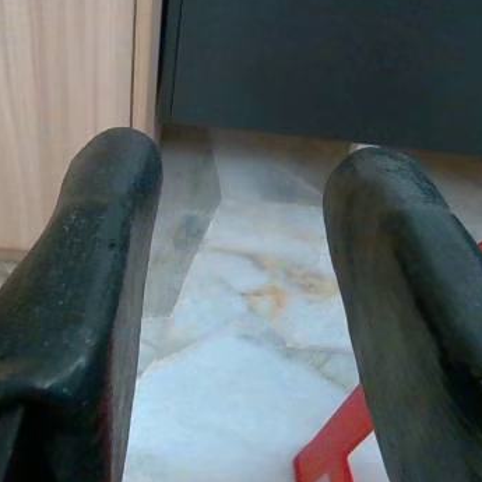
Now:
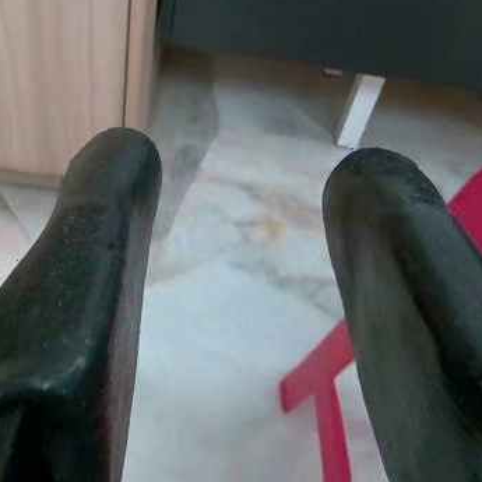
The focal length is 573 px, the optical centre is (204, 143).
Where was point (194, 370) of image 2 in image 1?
[206, 450]
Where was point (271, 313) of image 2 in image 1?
[281, 386]
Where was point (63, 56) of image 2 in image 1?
[70, 141]
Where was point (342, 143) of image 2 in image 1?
hidden
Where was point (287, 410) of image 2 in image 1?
out of view
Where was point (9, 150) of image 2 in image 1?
[17, 231]
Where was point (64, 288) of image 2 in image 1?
on the gripper
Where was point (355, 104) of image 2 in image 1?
hidden
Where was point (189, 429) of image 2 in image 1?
out of view
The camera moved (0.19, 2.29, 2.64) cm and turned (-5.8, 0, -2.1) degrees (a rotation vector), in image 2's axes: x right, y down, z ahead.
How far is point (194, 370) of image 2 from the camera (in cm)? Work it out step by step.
Match in image 1: (206, 450)
Lens distortion: small
Without the rotation = (206, 450) rotated by (5.8, 0, 2.1) degrees = (196, 379)
Parallax in y = 379 - 370 = 9 px, too small to triangulate
Depth ≈ 69.5 cm
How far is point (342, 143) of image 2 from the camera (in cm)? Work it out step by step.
Match in image 1: hidden, so can't triangulate
Depth ≈ 106.4 cm
